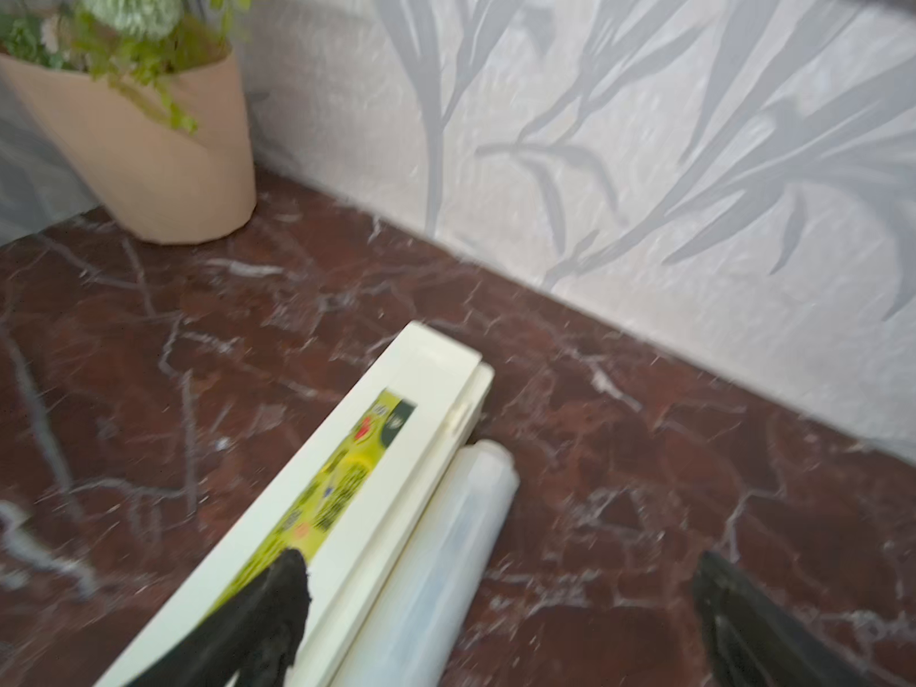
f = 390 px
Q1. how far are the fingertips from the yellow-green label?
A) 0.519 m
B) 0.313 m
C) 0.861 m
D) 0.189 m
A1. D

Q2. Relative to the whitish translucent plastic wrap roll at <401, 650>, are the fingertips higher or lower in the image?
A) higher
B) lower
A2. A

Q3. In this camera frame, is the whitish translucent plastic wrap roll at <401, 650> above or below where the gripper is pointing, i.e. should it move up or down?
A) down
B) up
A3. A

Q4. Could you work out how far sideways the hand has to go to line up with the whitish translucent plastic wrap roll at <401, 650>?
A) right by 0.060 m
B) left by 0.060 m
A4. B

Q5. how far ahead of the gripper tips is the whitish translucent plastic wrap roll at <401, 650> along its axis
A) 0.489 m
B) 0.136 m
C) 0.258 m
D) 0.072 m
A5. D

